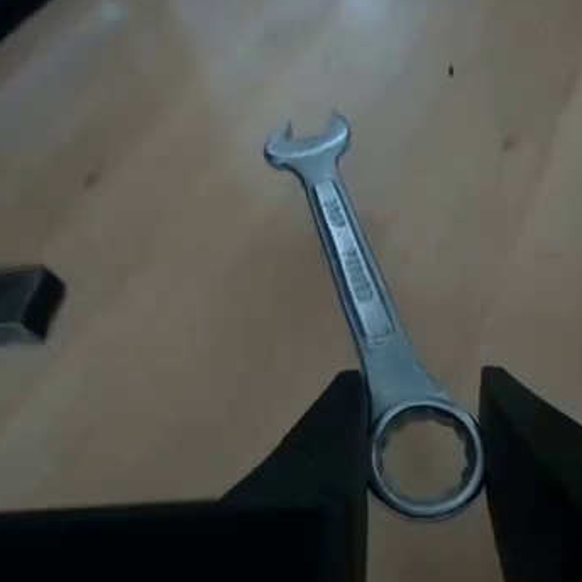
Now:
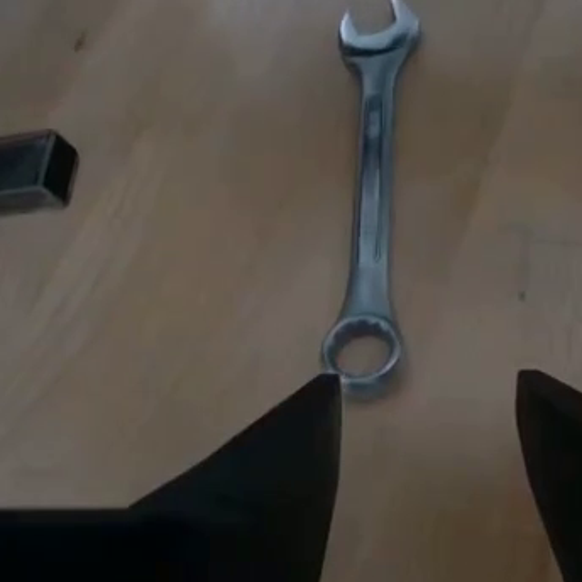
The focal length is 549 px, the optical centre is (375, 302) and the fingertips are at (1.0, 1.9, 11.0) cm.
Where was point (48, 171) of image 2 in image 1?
[28, 308]
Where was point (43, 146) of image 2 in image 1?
[29, 282]
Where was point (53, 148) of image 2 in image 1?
[39, 284]
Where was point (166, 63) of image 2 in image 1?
[167, 202]
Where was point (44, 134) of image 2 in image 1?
[34, 269]
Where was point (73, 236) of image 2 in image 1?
[50, 366]
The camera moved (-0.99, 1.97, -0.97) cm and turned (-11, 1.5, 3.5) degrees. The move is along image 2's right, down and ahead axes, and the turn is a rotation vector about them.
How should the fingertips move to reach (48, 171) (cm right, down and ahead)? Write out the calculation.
In image 1: (28, 308)
Lens distortion: small
Without the rotation = (28, 308) rotated by (11, -1.5, -3.5) degrees = (1, 223)
Parallax in y = 223 − 171 = 52 px
Pixels from centre = 223 − 302 = -79 px
Depth = (focal length × move down − pixels from centre × move ahead) / parallax = (549 × 1.97 − (-79) × (-0.97)) / 52 = (1081.53 − 76.63) / 52 = 1004.9 / 52 = 19.3 cm
Right of the camera ≈ -11.7 cm
Down from the camera ≈ -4.6 cm
From the fingertips = (right, down, depth) − fingertips = (-11.7, -4.6, 19.3) − (1.0, 1.9, 11.0) = (-12.7, -6.5, 8.3) cm
Between the fingers? no
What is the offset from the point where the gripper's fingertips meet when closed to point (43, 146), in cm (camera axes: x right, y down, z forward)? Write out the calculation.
In image 1: (29, 282)
Lens distortion: small
Without the rotation = (29, 282) rotated by (11, -1.5, -3.5) degrees = (-3, 196)
Parallax in y = 196 − 146 = 50 px
Pixels from centre = 196 − 302 = -106 px
Depth = (focal length × move down − pixels from centre × move ahead) / parallax = (549 × 1.97 − (-106) × (-0.97)) / 50 = (1081.53 − 102.82) / 50 = 978.71 / 50 = 19.6 cm
Right of the camera ≈ -12.1 cm
Down from the camera ≈ -5.6 cm
From the fingertips = (right, down, depth) − fingertips = (-12.1, -5.6, 19.6) − (1.0, 1.9, 11.0) = (-13.1, -7.5, 8.6) cm
Between the fingers? no
